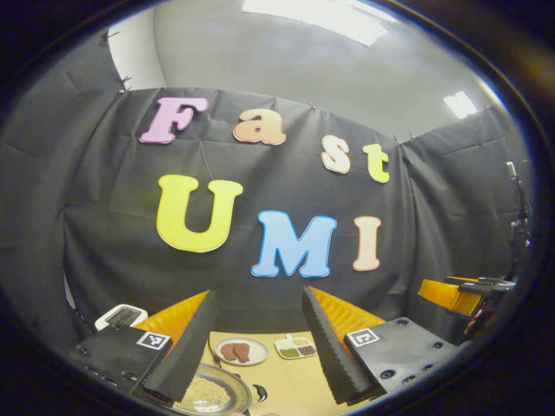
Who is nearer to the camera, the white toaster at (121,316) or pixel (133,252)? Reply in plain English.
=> That would be the white toaster at (121,316).
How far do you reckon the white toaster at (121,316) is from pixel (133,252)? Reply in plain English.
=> Approximately 32.2 cm.
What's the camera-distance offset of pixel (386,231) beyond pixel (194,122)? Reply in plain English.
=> Just about 15.4 cm.
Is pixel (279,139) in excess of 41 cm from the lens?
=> yes
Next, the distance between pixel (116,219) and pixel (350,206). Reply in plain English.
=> Approximately 113.9 cm.
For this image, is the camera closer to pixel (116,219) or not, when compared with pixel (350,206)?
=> yes
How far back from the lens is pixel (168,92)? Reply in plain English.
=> About 80.6 cm from the camera.
